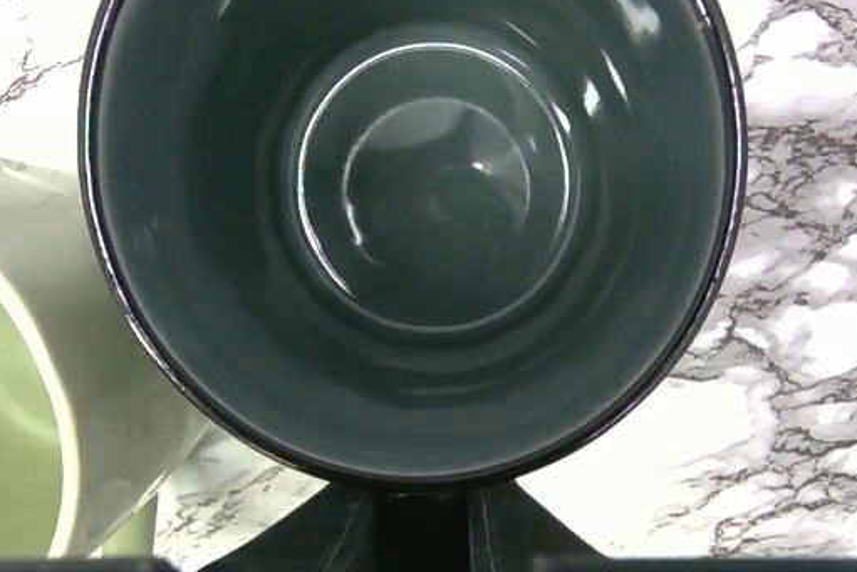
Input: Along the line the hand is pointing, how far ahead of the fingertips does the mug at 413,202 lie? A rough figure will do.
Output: 0.03 metres
